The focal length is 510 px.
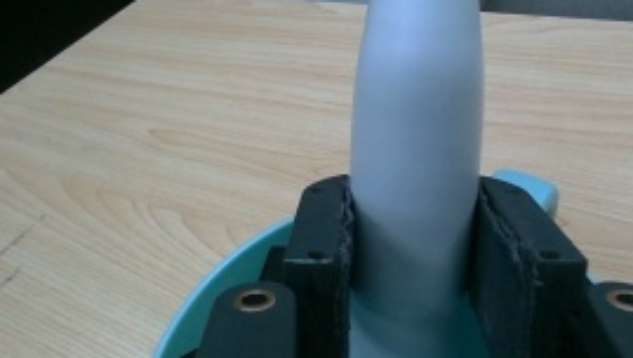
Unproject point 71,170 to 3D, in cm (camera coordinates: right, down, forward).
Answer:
(-14.8, -0.5, 32.6)

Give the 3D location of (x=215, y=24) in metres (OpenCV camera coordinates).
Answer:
(-0.082, -0.128, 0.435)

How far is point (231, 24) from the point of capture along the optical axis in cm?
42.9

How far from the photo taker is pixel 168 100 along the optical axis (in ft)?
1.188

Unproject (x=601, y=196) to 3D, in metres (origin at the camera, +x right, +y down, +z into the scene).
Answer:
(0.133, 0.008, 0.226)

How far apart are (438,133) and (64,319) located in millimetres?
221

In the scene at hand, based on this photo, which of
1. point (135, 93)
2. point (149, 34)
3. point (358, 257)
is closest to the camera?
point (358, 257)

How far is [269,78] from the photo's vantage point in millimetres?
357

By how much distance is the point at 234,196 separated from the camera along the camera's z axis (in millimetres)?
278

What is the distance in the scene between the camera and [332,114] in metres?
0.313

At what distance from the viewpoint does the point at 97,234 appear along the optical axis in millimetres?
280

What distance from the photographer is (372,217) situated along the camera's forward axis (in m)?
0.090

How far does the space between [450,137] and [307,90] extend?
10.24 inches

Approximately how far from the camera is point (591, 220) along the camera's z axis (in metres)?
0.218

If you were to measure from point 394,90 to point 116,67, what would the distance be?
0.377m

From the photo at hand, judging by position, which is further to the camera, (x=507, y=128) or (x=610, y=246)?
(x=507, y=128)

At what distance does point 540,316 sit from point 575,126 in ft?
0.742

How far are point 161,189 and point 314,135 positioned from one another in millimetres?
91

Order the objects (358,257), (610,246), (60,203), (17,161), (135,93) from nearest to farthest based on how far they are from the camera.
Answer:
(358,257)
(610,246)
(60,203)
(17,161)
(135,93)

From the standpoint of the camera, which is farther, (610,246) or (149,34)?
(149,34)

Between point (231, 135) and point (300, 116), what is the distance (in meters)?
0.043

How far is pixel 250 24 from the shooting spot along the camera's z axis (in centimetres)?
42.3

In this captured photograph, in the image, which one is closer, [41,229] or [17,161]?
[41,229]
